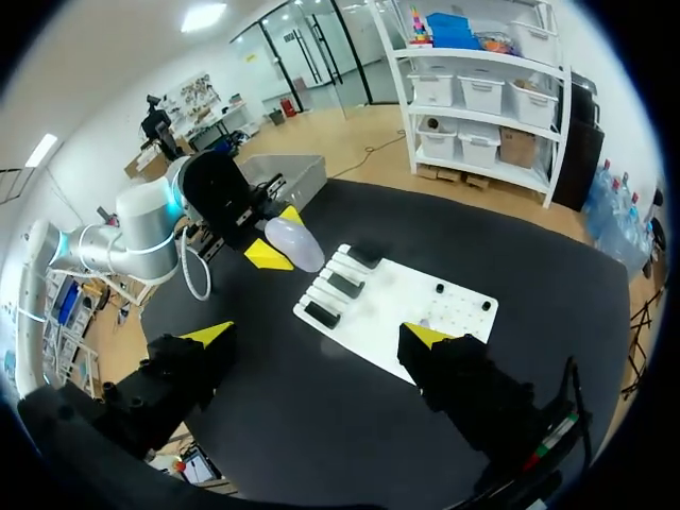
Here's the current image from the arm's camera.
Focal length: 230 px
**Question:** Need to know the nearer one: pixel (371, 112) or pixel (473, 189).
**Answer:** Depth-wise, of pixel (371, 112) and pixel (473, 189), the nearer is pixel (473, 189).

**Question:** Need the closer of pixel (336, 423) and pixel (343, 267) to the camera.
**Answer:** Of the two, pixel (336, 423) and pixel (343, 267), the one nearest the camera is pixel (336, 423).

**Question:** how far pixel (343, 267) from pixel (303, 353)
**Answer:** The distance separating pixel (343, 267) and pixel (303, 353) is roughly 16.2 cm.

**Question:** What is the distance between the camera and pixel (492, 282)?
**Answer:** Pixel (492, 282) is at a depth of 28.1 cm.

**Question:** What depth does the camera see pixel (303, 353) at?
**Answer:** Pixel (303, 353) appears at a camera distance of 32.1 cm.

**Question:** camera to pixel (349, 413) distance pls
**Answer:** Pixel (349, 413) appears at a camera distance of 24.2 cm.

